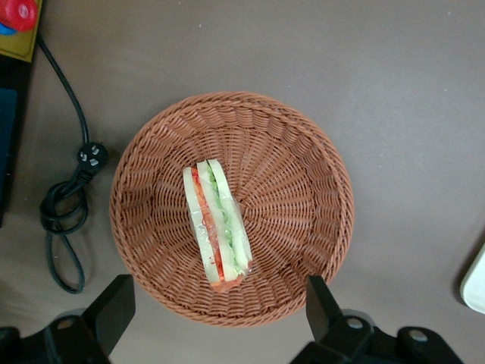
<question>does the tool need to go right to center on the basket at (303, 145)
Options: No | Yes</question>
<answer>Yes</answer>
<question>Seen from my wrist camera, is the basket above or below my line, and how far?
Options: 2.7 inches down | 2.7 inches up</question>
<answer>2.7 inches up</answer>
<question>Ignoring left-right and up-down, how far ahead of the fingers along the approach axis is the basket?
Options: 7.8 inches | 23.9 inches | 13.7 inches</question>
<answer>7.8 inches</answer>
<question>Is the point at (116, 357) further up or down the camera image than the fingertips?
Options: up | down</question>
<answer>down</answer>
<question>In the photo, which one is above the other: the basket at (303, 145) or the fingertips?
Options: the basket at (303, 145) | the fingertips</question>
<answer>the basket at (303, 145)</answer>
